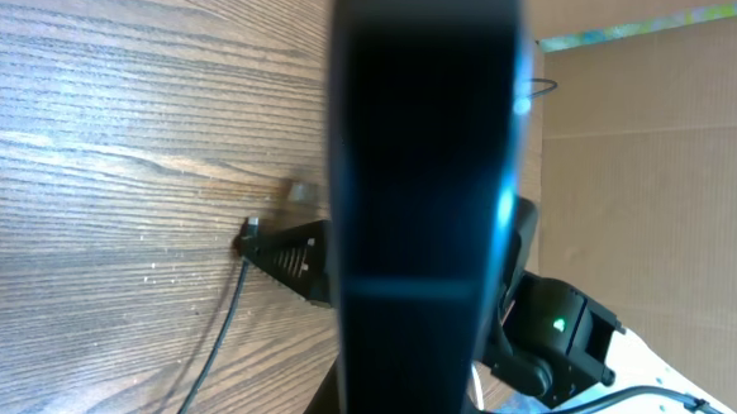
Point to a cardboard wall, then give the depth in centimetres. [660, 174], 85.7 cm
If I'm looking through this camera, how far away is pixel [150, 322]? 30.8 cm
